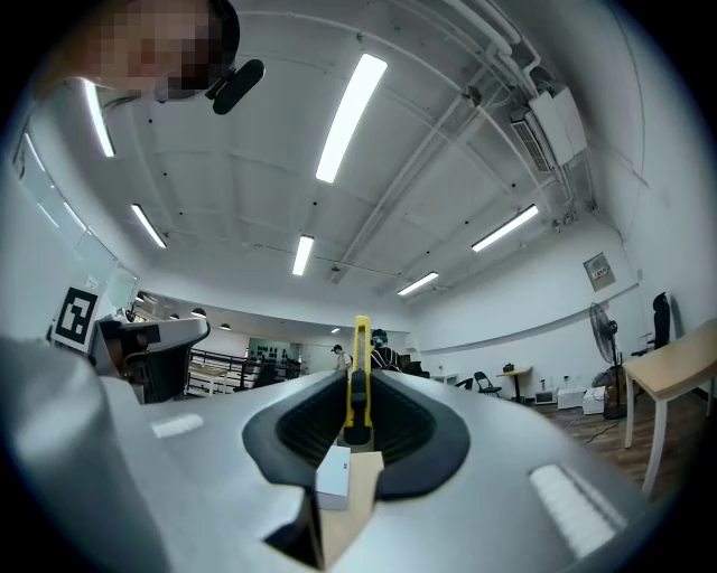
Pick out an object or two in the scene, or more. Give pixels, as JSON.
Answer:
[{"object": "knife", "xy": [359, 375]}]

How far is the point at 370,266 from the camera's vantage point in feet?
14.093

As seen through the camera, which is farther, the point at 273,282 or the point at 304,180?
the point at 273,282

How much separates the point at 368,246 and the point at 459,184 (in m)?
2.020

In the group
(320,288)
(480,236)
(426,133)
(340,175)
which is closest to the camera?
(426,133)

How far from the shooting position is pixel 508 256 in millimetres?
3079

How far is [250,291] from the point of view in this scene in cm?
379.3

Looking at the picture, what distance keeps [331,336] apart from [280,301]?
2.776 m

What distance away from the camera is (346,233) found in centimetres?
340.5

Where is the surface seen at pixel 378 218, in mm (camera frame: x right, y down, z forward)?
(345, -1202, 2903)

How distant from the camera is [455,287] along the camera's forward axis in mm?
4367

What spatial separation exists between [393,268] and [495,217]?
256.8 centimetres

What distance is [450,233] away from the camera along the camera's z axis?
10.113 ft

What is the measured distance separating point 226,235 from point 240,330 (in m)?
4.224

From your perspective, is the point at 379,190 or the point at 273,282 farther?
the point at 273,282

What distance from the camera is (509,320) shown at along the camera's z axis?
2.955m

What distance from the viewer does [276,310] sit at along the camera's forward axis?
3938 millimetres

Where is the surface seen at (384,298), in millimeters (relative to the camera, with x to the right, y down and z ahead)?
(861, 423, 5548)
